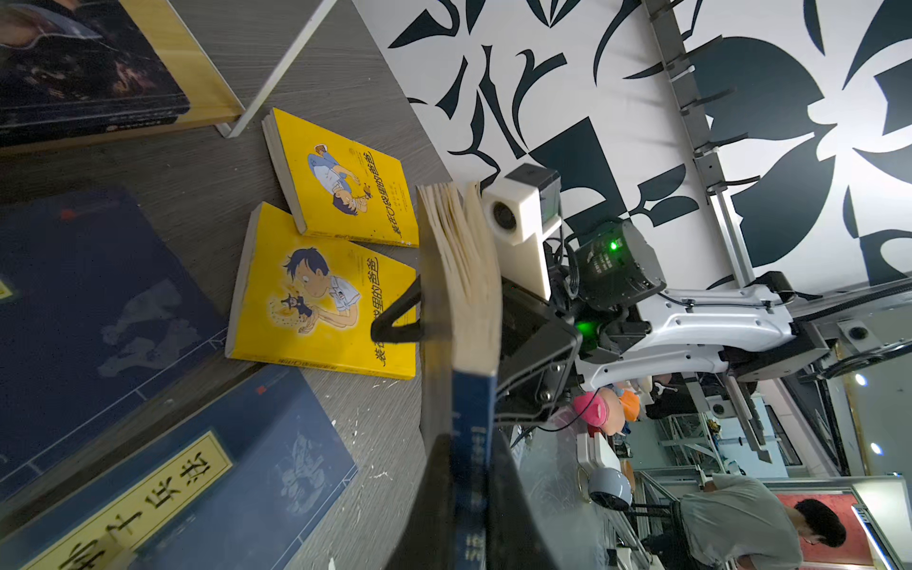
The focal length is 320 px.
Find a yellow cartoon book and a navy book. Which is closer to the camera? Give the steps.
Yellow cartoon book: pixel (315, 288), depth ~ 33.0 cm
Navy book: pixel (109, 319), depth ~ 20.9 cm
Compare the depths: 20.9 < 33.0
Closer: navy book
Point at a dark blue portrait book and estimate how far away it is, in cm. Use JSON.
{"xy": [245, 525], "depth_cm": 23.1}
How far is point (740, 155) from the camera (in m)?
0.572
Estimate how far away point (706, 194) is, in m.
0.618
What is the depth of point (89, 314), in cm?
20.3
